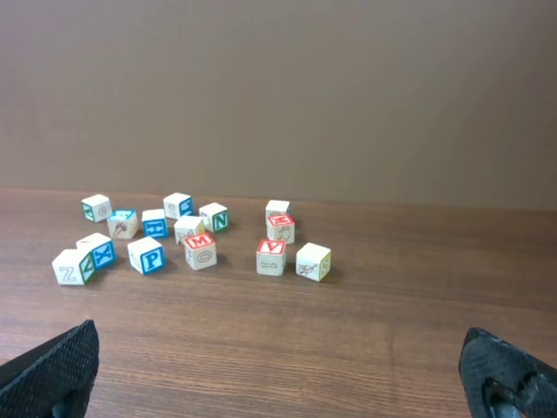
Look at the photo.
1. Along the viewing direction, how far away is the plain wall located at (377, 94), in centimetres?
Approximately 54.7 centimetres.
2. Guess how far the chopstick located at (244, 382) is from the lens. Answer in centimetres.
I don't see a chopstick.
